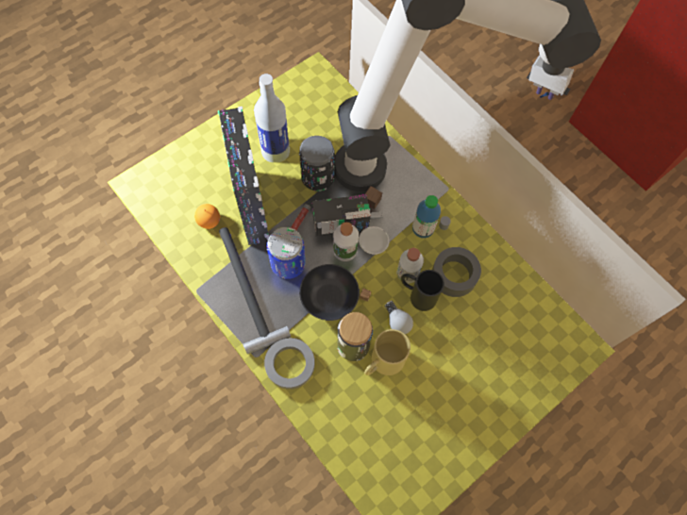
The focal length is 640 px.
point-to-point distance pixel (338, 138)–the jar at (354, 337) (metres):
0.63
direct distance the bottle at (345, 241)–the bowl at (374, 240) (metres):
0.13
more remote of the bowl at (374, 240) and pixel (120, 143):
pixel (120, 143)
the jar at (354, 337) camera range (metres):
1.38
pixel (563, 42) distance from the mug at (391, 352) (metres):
0.77
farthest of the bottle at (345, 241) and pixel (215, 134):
pixel (215, 134)
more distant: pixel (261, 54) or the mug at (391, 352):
pixel (261, 54)
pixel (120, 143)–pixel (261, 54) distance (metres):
0.72
